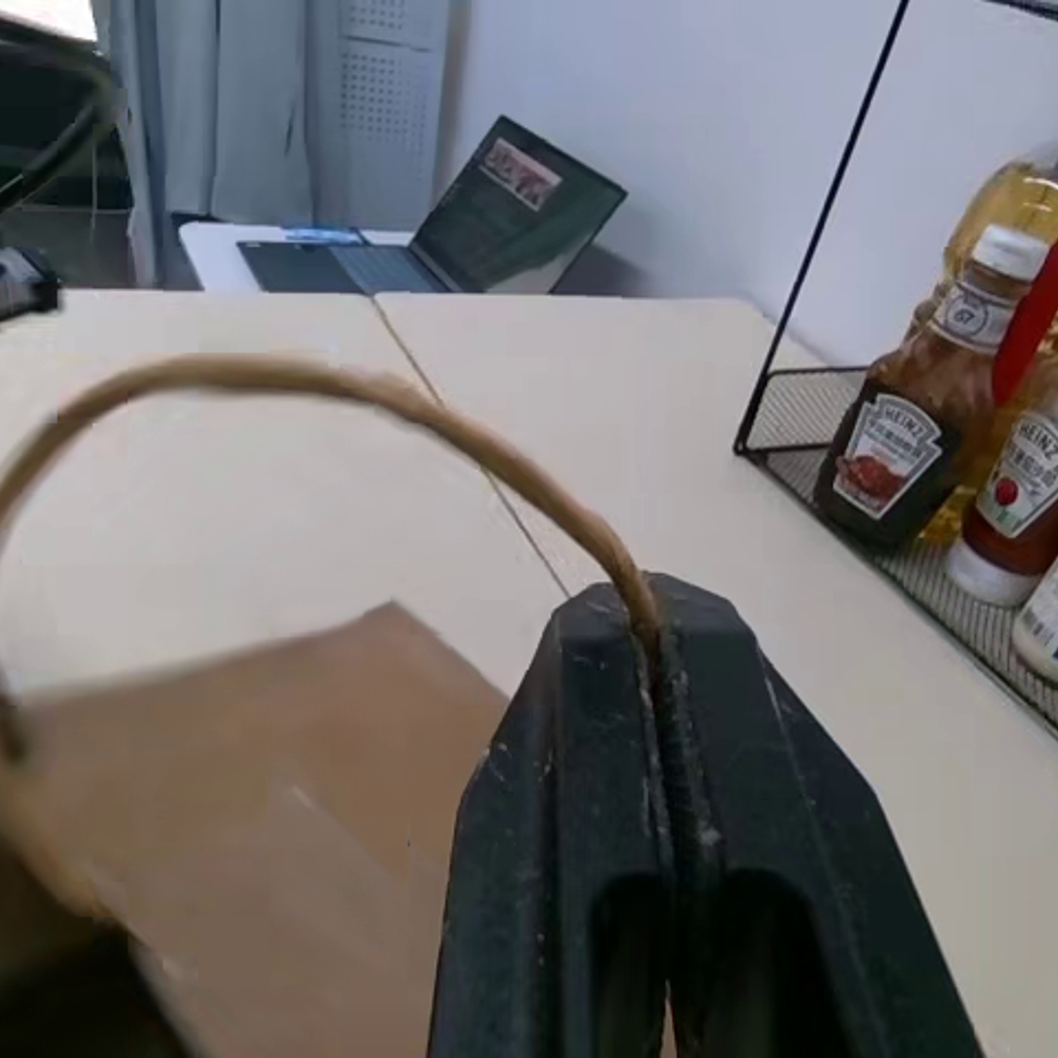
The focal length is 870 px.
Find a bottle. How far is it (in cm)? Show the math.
Pixel: (915, 424)
Edge pixels: (856, 536), (1020, 234)
Apparent size = sqrt((1020 - 856)^2 + (536 - 234)^2) = 344 px
True size ≈ 18.6 cm
Distance from the camera = focal length * true size / apparent size = 870 * 18.6 / 344 = 47.0 cm
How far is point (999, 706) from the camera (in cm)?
43.5
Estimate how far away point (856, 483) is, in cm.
51.9
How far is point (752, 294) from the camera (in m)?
0.853
